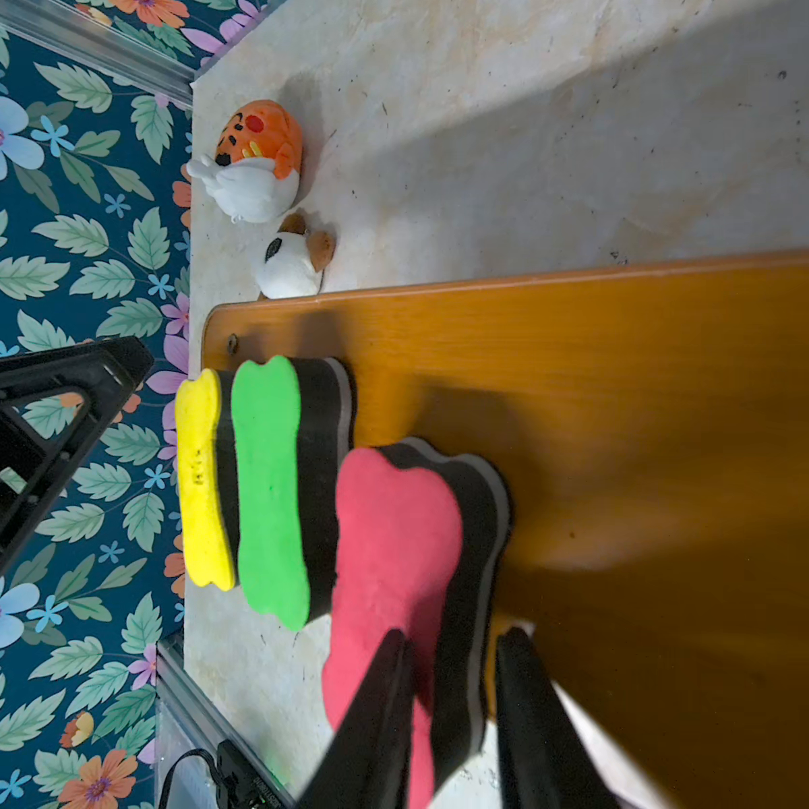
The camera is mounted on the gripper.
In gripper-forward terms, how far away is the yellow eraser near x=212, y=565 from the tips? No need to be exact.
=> About 0.05 m, forward only.
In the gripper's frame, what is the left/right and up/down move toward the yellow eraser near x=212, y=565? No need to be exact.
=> Go 0.08 m to the left and 0.03 m down.
